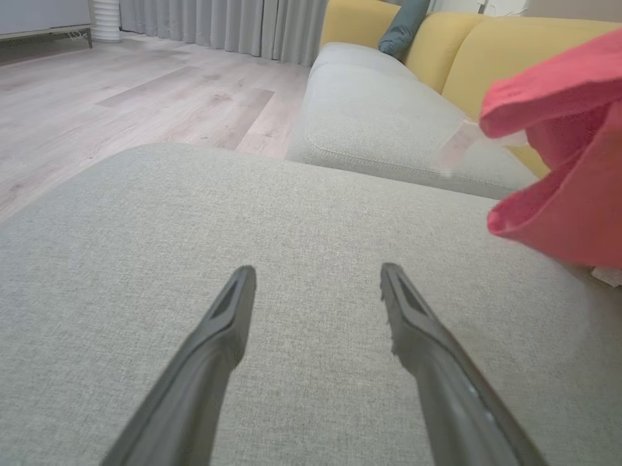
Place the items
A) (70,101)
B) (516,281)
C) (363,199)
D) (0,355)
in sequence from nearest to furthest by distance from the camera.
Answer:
(0,355) < (516,281) < (363,199) < (70,101)

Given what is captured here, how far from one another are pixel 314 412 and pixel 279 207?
0.666 ft

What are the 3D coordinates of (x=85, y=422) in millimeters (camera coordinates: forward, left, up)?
(152, 114, -96)

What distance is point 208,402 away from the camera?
6.6 centimetres

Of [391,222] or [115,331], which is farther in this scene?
[391,222]

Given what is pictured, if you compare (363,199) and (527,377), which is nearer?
(527,377)

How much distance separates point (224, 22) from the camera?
10.845ft

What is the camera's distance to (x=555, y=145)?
0.155 m

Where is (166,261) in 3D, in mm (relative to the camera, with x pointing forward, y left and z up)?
(243, 111, -22)

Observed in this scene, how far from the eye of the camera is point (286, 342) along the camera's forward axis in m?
0.200

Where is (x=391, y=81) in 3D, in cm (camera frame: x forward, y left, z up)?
(120.7, -30.3, 57.5)

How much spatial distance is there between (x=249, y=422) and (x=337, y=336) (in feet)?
0.247

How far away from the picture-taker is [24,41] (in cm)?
232.3

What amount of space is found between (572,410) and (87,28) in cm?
340.0

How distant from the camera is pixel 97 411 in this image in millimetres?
156

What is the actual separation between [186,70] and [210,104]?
0.809m

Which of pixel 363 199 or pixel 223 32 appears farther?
pixel 223 32

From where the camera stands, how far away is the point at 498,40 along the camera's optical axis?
108.5 cm

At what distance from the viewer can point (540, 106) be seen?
0.446ft

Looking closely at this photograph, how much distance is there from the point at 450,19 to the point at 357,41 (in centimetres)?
103.3

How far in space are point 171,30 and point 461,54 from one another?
3.212 metres

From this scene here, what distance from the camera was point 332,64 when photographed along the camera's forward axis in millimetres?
1447

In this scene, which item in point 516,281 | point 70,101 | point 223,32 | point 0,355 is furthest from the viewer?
point 223,32
